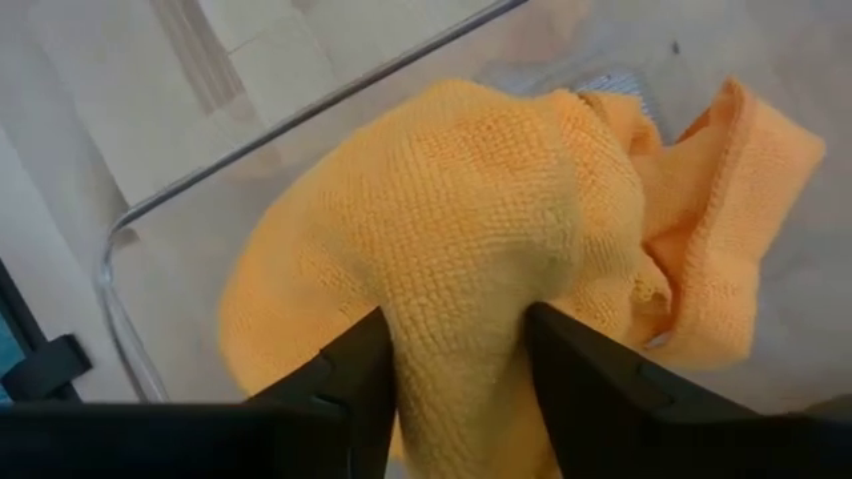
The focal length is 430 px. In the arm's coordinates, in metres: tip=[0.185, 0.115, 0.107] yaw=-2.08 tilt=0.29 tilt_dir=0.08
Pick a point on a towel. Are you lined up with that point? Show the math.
Towel: at (498, 201)
Where the gripper would land: (471, 316)
Gap right in the image ≈ 0.006 m
Gap up in the image ≈ 0.028 m
Image right, in the arm's axes = (cos(yaw), sin(yaw)) = (cos(-2.08), sin(-2.08)) = (-0.487, -0.873)
Image up, in the arm's axes = (-sin(yaw), cos(yaw)) = (0.873, -0.487)
Move = gap right * image right + gap up * image up = 0.006 * (-0.487, -0.873) + 0.028 * (0.873, -0.487) = (0.022, -0.019) m
Goal = tip + move = (0.185, 0.115) + (0.022, -0.019) = (0.207, 0.096) m
Length of the move = sqrt(0.022^2 + (-0.019)^2) = 0.029 m
Lined up (within 0.02 m)? 0.029 >= 0.02, so no
